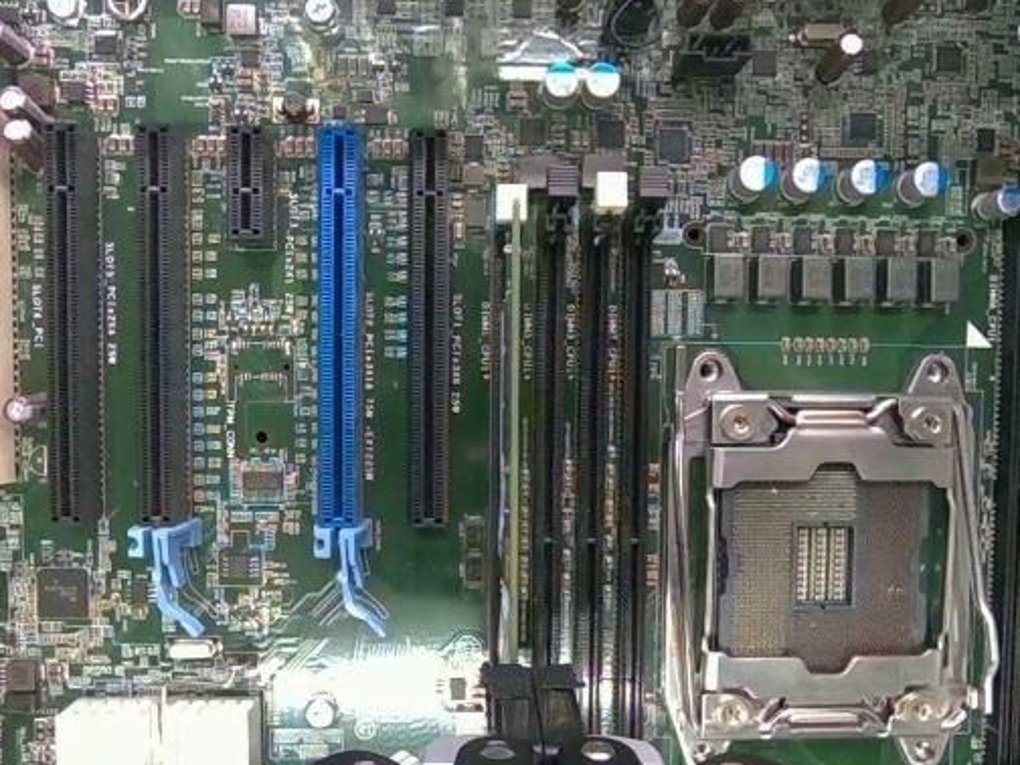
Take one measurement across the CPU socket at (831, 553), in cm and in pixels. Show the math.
True size ≈ 8.3 cm
Edges: (828, 735), (834, 396)
Size in pixels = √((834 − 828)² + (735 − 396)²) = 339 px
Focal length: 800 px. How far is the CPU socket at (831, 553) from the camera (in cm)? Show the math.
Depth = focal length × true size / size in pixels = 800 × 8.3 / 339 = 19.6 cm
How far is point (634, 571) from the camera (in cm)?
19.3
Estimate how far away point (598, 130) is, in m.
0.189
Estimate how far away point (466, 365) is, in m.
0.190
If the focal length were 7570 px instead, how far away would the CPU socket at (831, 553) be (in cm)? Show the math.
Depth = focal length × true size / size in pixels = 7570 × 8.3 / 339 = 185.3 cm
